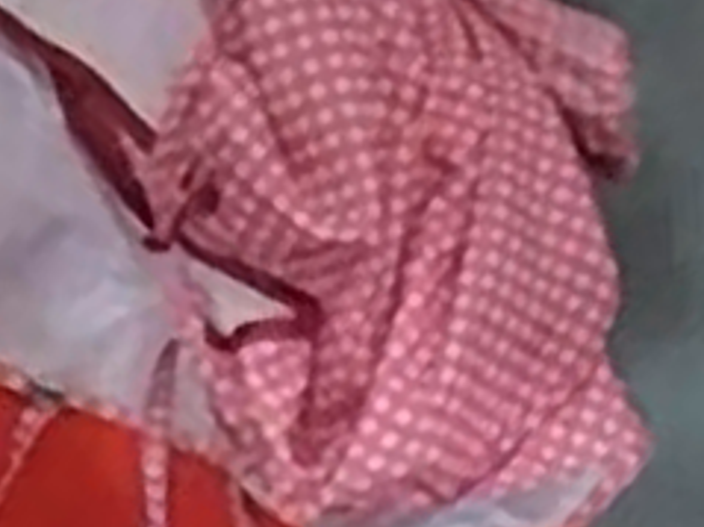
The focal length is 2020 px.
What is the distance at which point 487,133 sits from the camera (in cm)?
66.9

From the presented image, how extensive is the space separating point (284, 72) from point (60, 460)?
0.180m

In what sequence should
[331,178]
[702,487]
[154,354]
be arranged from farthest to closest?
[702,487], [154,354], [331,178]

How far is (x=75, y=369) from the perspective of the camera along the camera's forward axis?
2.338 feet

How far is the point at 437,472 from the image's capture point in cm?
65.2

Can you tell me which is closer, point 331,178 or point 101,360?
point 331,178

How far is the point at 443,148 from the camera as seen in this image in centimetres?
66.1

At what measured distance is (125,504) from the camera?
728mm

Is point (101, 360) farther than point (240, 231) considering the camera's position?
Yes

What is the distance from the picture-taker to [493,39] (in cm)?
68.7

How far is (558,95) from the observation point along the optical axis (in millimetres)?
695

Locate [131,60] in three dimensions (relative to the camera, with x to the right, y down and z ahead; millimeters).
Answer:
(-72, -67, 664)

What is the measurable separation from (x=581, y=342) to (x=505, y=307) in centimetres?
3.5

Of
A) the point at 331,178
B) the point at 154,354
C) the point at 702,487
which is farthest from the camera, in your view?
the point at 702,487

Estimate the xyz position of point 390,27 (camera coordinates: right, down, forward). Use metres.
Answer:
(0.013, -0.078, 0.668)

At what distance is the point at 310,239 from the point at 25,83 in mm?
112

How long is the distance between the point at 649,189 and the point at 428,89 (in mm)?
192

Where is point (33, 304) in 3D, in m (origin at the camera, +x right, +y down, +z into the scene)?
(-0.111, 0.014, 0.709)

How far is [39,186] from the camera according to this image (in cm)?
66.6

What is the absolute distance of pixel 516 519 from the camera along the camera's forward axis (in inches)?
27.60

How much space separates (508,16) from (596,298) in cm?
10.3

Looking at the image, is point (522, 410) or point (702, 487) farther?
point (702, 487)

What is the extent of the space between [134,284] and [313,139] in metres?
0.100
